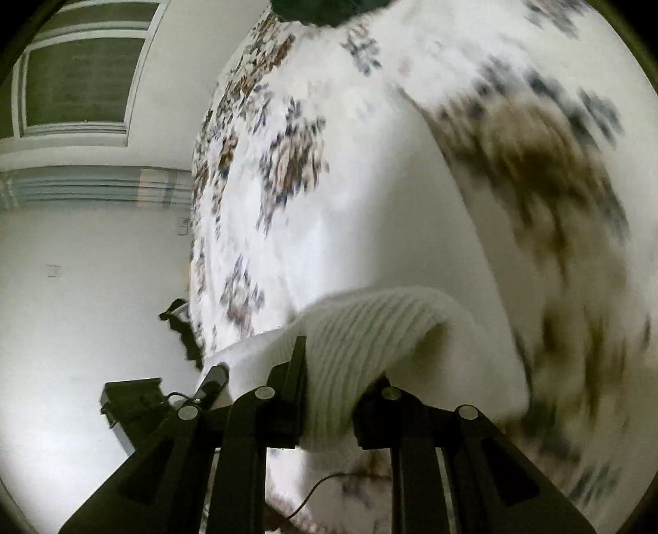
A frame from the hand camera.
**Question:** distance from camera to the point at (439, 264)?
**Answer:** In this image, the depth of the point at (439, 264) is roughly 4.7 inches.

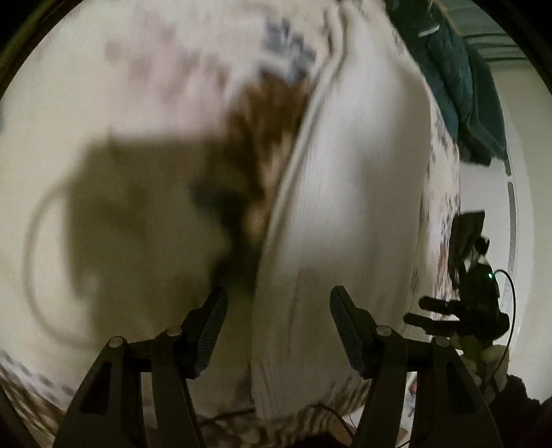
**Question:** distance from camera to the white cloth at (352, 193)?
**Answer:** In this image, the depth of the white cloth at (352, 193) is roughly 7.7 inches.

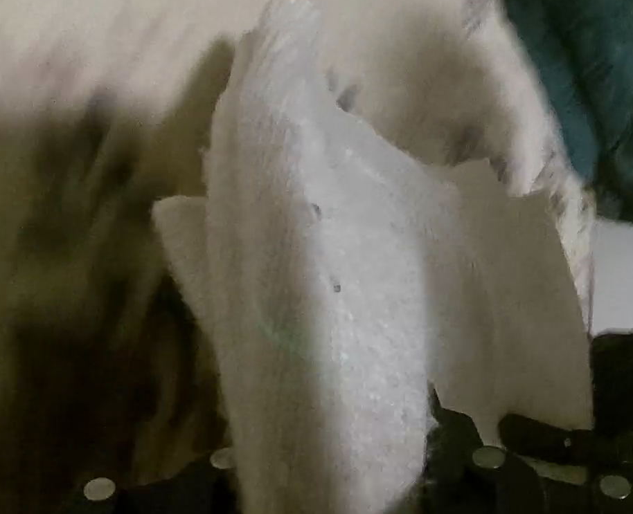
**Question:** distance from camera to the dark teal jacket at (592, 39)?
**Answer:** In this image, the depth of the dark teal jacket at (592, 39) is roughly 19.4 inches.

